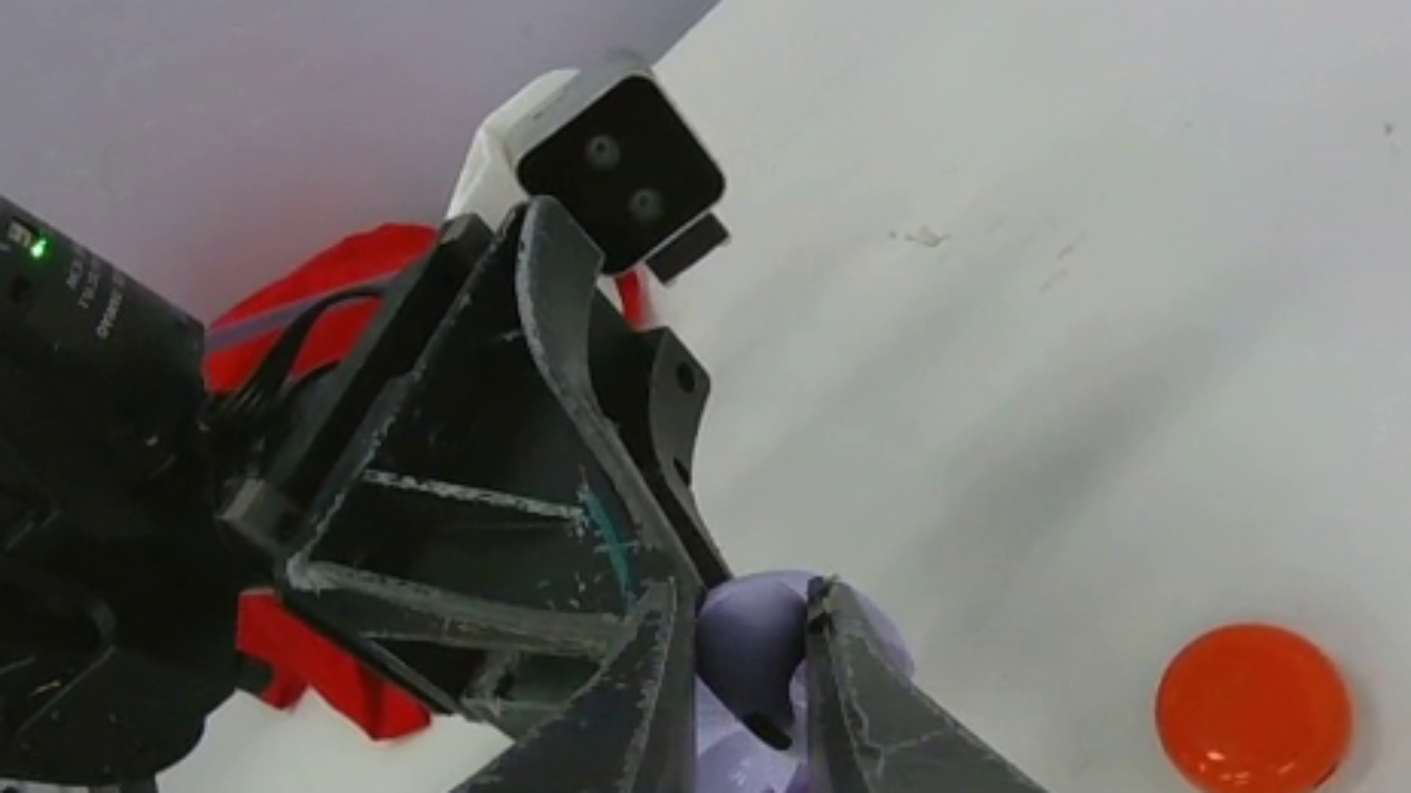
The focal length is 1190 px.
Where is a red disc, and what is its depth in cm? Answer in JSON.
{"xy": [1254, 712], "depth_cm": 31.0}
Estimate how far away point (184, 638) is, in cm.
31.0
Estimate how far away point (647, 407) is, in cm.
26.2
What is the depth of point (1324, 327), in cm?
37.5
